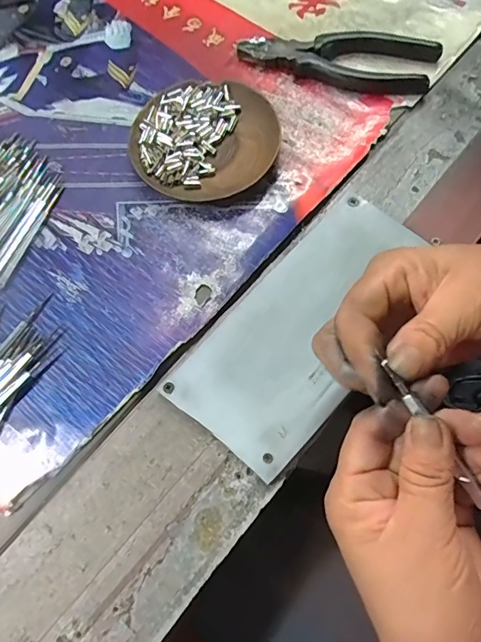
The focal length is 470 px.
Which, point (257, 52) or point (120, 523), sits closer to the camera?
point (120, 523)

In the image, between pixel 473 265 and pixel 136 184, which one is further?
pixel 136 184

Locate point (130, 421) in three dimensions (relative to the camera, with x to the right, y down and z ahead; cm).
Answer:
(-7.2, 6.6, 30.4)

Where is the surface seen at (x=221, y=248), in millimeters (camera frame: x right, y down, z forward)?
(-14, -53, 342)

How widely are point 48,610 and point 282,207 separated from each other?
0.989 ft

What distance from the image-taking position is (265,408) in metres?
0.294

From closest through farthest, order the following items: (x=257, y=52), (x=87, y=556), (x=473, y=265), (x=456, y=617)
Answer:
1. (x=456, y=617)
2. (x=473, y=265)
3. (x=87, y=556)
4. (x=257, y=52)

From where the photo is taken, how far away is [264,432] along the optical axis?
289 millimetres

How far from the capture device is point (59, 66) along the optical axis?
0.410 meters

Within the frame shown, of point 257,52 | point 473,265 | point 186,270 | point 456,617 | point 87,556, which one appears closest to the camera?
point 456,617

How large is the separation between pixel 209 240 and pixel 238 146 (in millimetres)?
84

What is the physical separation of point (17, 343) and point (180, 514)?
0.161m

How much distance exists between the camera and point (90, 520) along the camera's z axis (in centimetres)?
28.4

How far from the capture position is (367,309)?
228 mm

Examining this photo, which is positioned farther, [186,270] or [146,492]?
[186,270]

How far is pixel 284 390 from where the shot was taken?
0.295 metres

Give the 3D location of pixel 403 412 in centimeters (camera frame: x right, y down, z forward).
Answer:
(7.8, 4.4, 22.1)

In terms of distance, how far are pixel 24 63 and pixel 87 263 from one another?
21.1 cm

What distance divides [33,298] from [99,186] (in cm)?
10.3

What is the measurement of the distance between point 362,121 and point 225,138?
0.111 metres

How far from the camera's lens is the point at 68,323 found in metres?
0.328

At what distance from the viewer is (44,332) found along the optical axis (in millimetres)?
325

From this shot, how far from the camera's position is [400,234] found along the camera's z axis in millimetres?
332
